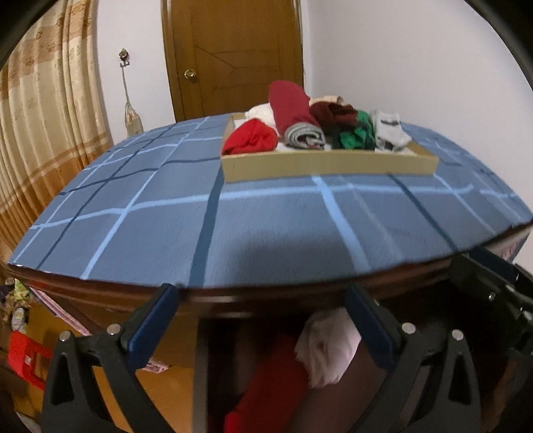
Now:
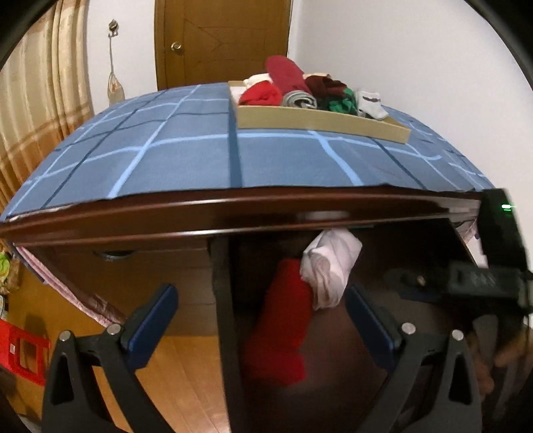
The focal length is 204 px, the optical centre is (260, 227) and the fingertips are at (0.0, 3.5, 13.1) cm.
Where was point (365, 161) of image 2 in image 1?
[378, 223]
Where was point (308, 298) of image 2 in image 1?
[301, 378]
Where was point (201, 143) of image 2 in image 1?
[178, 209]
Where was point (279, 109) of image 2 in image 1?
[271, 156]
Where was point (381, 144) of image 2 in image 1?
[404, 184]
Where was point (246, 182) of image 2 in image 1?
[207, 278]
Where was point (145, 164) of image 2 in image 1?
[119, 237]
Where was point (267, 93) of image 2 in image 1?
[256, 136]
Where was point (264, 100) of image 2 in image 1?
[252, 145]
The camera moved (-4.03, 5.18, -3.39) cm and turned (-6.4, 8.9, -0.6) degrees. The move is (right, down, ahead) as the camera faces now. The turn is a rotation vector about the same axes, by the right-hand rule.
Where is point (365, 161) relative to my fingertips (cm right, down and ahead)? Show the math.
In image 1: (378, 223)
Lens distortion: too large to triangulate
Depth by eye ≈ 19.6 cm
Right of the camera ≈ 11.6 cm
Down from the camera ≈ -7.3 cm
From the fingertips = (right, down, depth) − fingertips = (11.6, -7.3, 19.6) − (0.0, 3.5, 13.1) = (11.6, -10.8, 6.5) cm
Between the fingers? no
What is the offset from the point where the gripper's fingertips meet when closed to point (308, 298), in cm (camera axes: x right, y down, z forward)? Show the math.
In image 1: (301, 378)
Lens distortion: too large to triangulate
Depth by eye ≈ 20.8 cm
Right of the camera ≈ 5.2 cm
Down from the camera ≈ 7.7 cm
From the fingertips = (right, down, depth) − fingertips = (5.2, 7.7, 20.8) − (0.0, 3.5, 13.1) = (5.2, 4.2, 7.7) cm
Between the fingers? no
